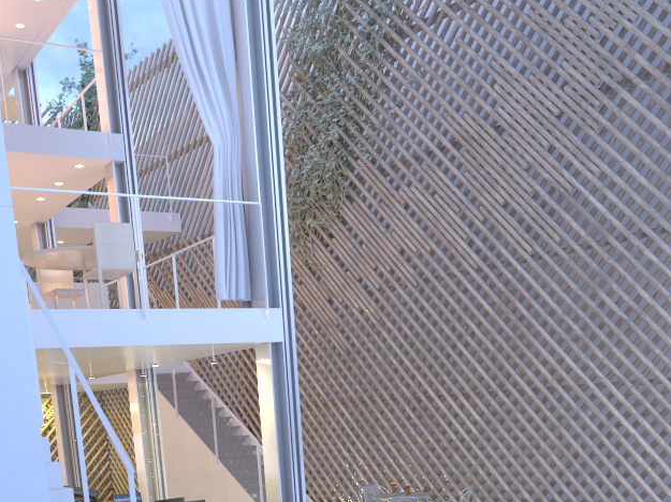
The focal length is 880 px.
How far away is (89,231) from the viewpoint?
840 cm

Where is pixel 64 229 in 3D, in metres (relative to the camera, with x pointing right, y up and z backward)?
(-2.36, 0.18, -8.23)

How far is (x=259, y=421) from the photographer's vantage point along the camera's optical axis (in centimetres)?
779

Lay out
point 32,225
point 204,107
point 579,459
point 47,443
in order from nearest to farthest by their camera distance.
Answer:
point 47,443 < point 204,107 < point 579,459 < point 32,225

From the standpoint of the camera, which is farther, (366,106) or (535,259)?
(366,106)

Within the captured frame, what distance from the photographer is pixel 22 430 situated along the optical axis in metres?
2.03

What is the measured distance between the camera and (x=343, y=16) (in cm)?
711

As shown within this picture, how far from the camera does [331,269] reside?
7080 millimetres

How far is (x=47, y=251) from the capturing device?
14.9 ft

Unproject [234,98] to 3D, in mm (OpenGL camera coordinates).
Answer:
(-500, 691, -4887)

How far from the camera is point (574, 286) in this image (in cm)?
541

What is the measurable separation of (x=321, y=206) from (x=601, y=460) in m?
3.05

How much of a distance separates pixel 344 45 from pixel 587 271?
2.34 meters

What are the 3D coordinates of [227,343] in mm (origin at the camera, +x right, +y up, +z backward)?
(-535, -437, -4526)

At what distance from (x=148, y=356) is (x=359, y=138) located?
257cm

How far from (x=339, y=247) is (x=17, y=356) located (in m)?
4.99

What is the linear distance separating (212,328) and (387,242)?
239cm

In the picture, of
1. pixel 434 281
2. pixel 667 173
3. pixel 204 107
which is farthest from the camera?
pixel 434 281

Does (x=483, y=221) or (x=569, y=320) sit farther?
(x=483, y=221)

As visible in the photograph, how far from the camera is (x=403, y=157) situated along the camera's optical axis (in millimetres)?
6648

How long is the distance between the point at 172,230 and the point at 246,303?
13.4 ft

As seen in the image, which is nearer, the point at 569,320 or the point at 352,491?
the point at 569,320

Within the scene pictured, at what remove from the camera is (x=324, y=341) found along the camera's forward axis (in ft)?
23.2
